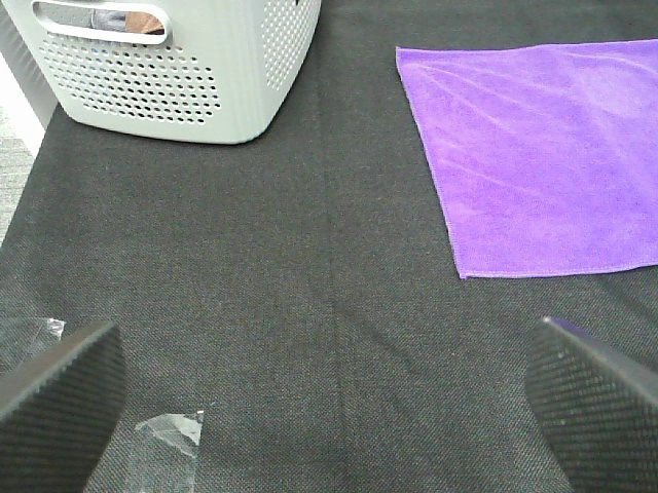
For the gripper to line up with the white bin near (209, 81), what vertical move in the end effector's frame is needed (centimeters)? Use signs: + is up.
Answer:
3.0
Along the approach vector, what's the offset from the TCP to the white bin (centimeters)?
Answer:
37.1
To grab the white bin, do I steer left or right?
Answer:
left
